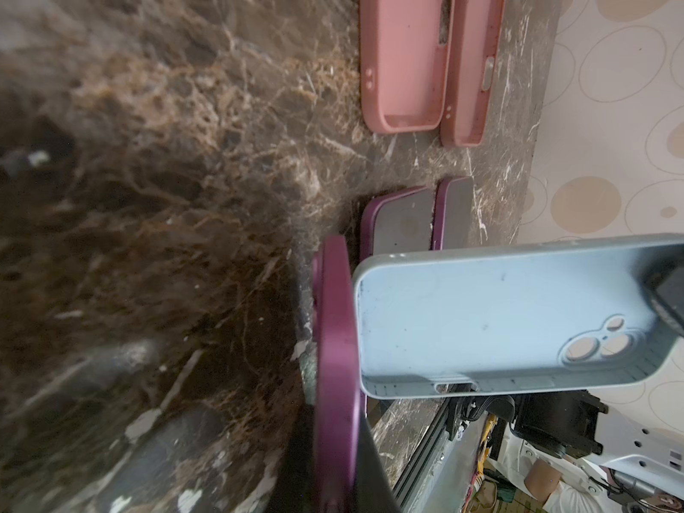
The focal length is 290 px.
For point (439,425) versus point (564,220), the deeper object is point (564,220).
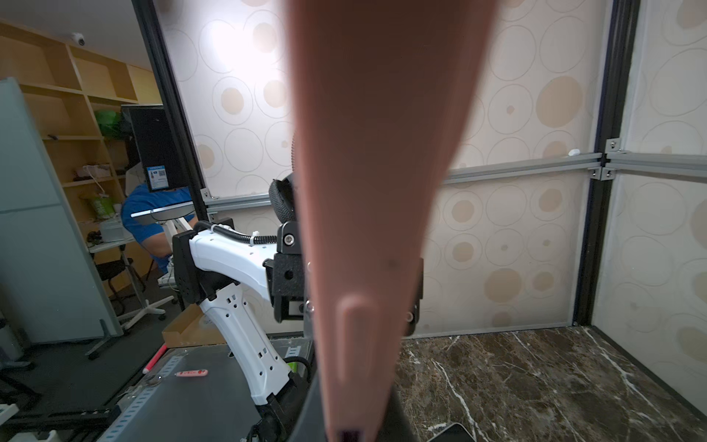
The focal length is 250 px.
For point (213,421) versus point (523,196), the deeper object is point (523,196).
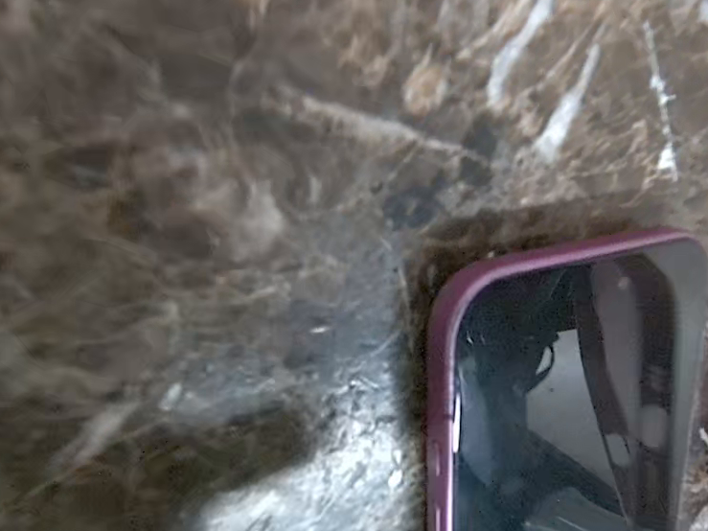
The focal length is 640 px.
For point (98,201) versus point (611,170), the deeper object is point (611,170).
